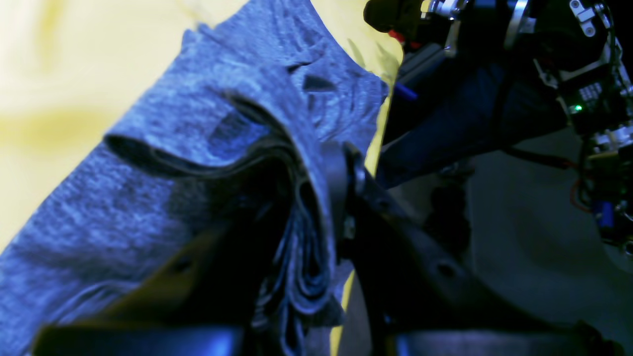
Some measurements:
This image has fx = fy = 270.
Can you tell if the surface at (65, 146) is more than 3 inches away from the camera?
Yes.
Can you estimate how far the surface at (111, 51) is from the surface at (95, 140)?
Around 2.7 inches, point to point.
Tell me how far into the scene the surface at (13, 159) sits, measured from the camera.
The surface at (13, 159) sits about 5.3 inches away.
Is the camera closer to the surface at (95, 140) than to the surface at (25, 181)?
No.
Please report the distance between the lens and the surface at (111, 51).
The camera is 7.2 inches from the surface at (111, 51).
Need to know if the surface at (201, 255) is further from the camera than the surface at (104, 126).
No.
